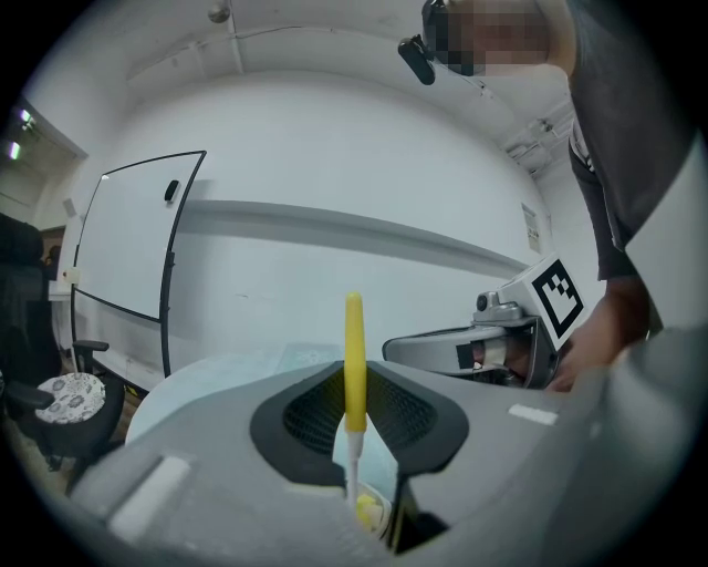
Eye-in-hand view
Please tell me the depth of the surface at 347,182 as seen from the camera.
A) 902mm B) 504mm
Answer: A
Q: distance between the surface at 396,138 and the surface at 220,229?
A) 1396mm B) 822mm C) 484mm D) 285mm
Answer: A
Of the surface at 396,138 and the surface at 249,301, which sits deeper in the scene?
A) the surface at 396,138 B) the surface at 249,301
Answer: A
